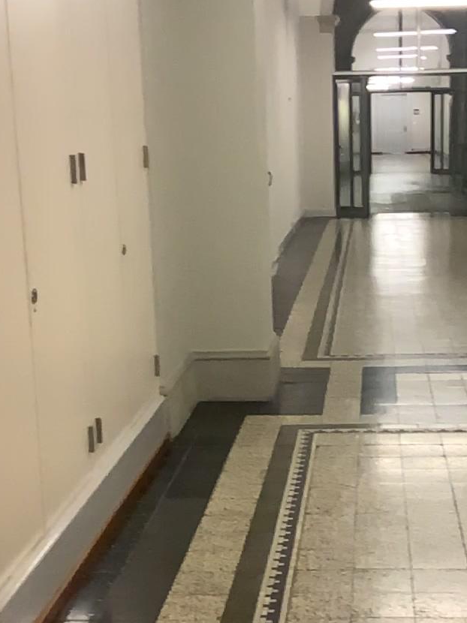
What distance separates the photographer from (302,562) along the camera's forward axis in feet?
13.7

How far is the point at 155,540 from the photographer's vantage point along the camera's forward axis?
448 cm

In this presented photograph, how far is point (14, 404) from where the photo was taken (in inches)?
143

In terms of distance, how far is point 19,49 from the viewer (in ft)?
12.2

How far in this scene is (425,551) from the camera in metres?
4.20

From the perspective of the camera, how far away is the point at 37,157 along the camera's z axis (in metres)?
3.86

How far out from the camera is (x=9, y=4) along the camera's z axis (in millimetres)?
3630
